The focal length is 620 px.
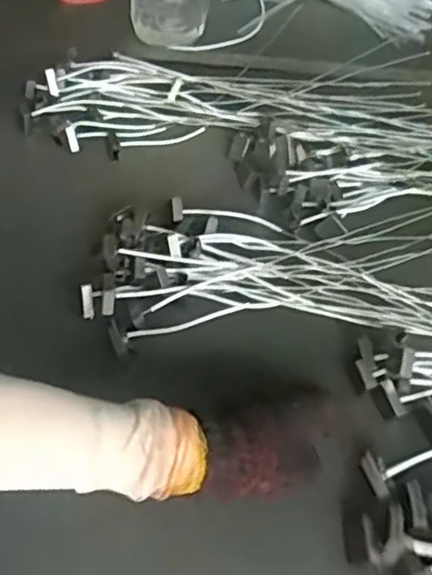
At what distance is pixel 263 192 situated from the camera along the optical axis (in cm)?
75.8

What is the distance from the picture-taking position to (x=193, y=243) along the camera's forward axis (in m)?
0.648

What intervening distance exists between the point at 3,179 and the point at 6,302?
16.2 cm

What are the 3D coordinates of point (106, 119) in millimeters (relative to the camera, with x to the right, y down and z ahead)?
(-143, -219, 783)

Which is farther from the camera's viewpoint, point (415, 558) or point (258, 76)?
point (258, 76)

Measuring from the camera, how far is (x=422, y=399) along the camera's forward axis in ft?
2.043

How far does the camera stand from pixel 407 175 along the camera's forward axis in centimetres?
83.0

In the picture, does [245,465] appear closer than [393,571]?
Yes

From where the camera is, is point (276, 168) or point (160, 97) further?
point (160, 97)

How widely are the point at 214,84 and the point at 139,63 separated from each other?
11.3 centimetres

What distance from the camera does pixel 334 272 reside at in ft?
2.231

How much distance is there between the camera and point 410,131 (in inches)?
34.79

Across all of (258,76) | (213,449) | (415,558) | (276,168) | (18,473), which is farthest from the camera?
(258,76)

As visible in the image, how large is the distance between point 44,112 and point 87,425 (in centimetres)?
48.9

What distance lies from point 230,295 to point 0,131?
376 millimetres

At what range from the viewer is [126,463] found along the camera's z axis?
43.3 centimetres

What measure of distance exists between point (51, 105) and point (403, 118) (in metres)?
0.501

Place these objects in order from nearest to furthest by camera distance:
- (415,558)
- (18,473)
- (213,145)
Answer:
(18,473) → (415,558) → (213,145)

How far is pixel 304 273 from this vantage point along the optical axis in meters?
0.673

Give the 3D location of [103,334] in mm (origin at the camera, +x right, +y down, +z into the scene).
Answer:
(-109, 44, 608)

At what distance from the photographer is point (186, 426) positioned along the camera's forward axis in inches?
17.92

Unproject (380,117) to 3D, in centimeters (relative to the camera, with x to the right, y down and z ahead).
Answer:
(23.5, -24.6, 88.9)

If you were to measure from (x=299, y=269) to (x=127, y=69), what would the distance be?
398 mm
